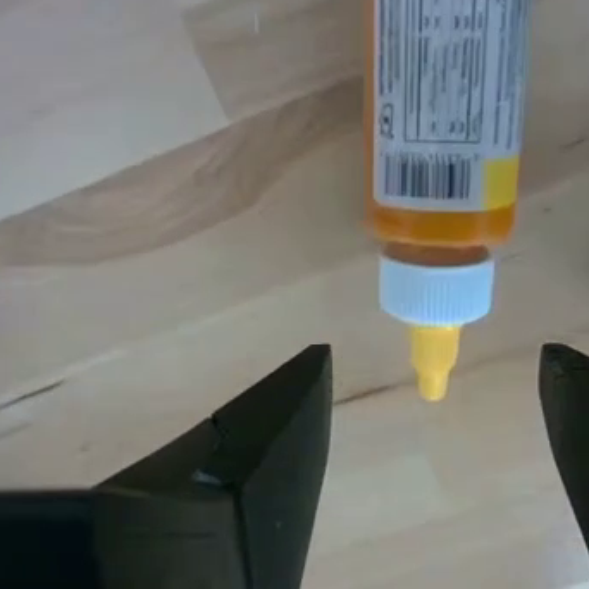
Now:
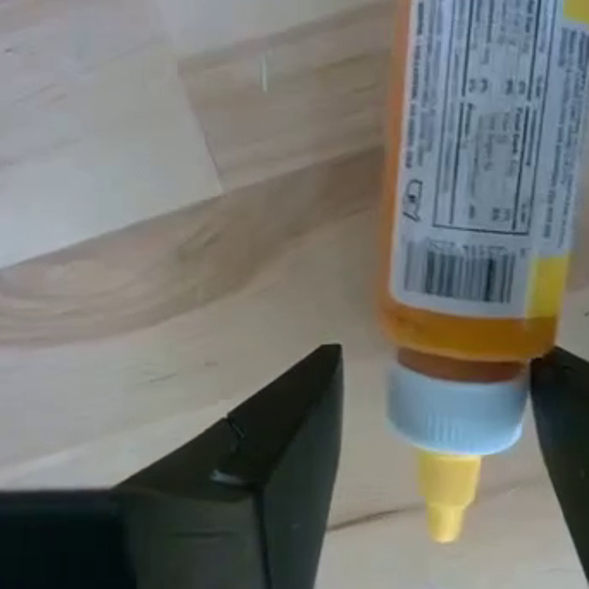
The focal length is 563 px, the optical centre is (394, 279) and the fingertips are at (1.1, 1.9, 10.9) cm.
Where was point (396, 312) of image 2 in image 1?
[381, 214]
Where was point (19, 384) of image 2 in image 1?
[75, 295]
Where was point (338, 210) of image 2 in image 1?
[327, 133]
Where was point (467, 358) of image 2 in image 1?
[440, 246]
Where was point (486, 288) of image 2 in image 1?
[449, 188]
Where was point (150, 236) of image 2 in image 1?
[172, 165]
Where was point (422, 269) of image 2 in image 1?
[398, 177]
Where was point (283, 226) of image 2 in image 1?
[281, 149]
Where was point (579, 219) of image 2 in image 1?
[523, 128]
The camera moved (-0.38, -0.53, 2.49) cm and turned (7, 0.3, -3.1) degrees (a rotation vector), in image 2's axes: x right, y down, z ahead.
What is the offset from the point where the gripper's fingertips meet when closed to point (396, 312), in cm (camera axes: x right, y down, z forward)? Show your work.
In image 1: (381, 214)
Lens distortion: small
Without the rotation = (381, 214) rotated by (-7, -0.3, 3.1) degrees = (380, 282)
Disparity in y = 282 - 312 = -30 px
Pixels from centre = 282 - 279 = 3 px
Depth = (focal length * move down - pixels from centre * move ahead) / disparity = (563 * (-0.53) - 3 * 2.49) / (-30) = (-298.39 - 7.47) / (-30) = -305.86 / (-30) = 10.2 cm
Right of the camera = (x - centre x) * depth / focal length = (396 - 394) * 10.2 / 563 = 0.0 cm
Down from the camera = (y - centre y) * depth / focal length = (312 - 279) * 10.2 / 563 = 0.6 cm
From the fingertips = (right, down, depth) - fingertips = (0.0, 0.6, 10.2) - (1.1, 1.9, 10.9) = (-1.1, -1.3, -0.7) cm
Is that point where the fingertips would close? maybe
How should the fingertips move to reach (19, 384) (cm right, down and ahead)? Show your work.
In image 1: (75, 295)
Lens distortion: small
Without the rotation = (75, 295) rotated by (-7, -0.3, 3.1) degrees = (66, 347)
Disparity in x = 66 - 19 = 47 px
Pixels from centre = 66 - 394 = -328 px
Depth = (focal length * move right - pixels from centre * move ahead) / disparity = (563 * (-0.38) - (-328) * 2.49) / 47 = (-213.94 - (-816.72)) / 47 = 602.78 / 47 = 12.8 cm
Right of the camera = (x - centre x) * depth / focal length = (19 - 394) * 12.8 / 563 = -8.5 cm
Down from the camera = (y - centre y) * depth / focal length = (384 - 279) * 12.8 / 563 = 2.4 cm
From the fingertips = (right, down, depth) - fingertips = (-8.5, 2.4, 12.8) - (1.1, 1.9, 10.9) = (-9.6, 0.5, 1.9) cm
Is that point where the fingertips would close? no
